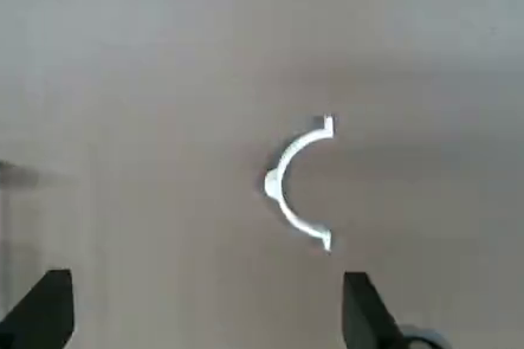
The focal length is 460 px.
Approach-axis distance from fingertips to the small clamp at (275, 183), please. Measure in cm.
~35.3 centimeters

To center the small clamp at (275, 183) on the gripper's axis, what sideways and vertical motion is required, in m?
0.047 meters right, then 0.055 meters down

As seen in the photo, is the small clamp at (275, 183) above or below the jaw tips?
above

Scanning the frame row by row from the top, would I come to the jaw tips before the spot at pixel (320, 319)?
yes

